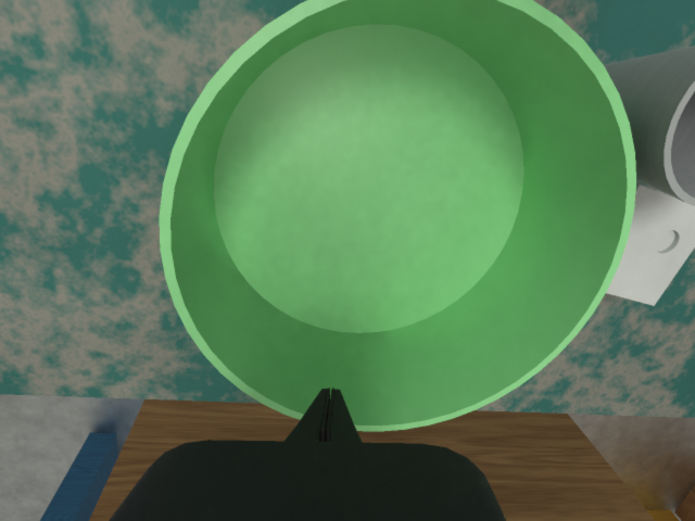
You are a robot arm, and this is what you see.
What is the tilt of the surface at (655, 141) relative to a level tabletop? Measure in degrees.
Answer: About 84°
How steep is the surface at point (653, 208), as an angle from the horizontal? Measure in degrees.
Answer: About 0°
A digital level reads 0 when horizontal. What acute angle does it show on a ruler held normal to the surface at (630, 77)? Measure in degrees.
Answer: About 6°
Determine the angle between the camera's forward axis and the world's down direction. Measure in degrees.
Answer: About 26°
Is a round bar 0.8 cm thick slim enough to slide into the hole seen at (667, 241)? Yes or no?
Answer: Yes
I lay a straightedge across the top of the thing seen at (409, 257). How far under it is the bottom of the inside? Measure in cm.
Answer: About 8.2 cm
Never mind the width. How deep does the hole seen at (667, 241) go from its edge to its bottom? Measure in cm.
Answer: About 0.3 cm
